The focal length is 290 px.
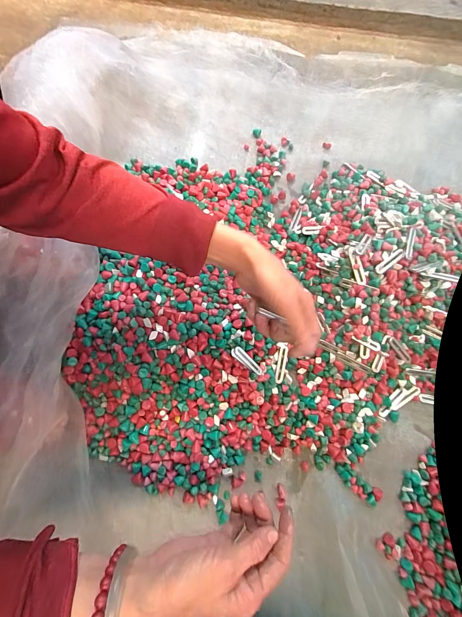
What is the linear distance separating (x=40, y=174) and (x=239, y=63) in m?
0.545

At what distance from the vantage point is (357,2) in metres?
0.821

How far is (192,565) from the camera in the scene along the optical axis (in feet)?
0.755

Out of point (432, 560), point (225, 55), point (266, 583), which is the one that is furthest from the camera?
point (225, 55)

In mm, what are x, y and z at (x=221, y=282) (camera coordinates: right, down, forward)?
(-16, -42, 459)

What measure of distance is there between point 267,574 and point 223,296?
322 millimetres

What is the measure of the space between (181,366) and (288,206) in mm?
350

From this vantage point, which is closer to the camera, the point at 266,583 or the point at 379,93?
the point at 266,583

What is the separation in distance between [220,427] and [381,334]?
27.6 cm

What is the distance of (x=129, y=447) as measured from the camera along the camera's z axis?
0.419 meters

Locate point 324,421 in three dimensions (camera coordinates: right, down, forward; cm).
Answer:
(13.6, 16.4, 42.2)

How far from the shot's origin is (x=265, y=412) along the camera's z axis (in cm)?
43.5

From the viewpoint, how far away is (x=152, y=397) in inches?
16.79

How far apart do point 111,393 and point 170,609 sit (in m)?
0.265

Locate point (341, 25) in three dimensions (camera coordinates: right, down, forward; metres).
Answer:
(0.322, -0.828, 0.848)

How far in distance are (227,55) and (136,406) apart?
0.684 meters

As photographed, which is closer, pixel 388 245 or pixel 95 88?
pixel 388 245

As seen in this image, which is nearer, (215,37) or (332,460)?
(332,460)

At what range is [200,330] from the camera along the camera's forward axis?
1.405ft

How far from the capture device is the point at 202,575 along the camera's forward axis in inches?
8.79

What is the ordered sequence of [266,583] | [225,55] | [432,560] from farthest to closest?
[225,55], [432,560], [266,583]

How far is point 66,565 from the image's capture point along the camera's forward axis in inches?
9.41

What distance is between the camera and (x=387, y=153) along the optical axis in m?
0.570
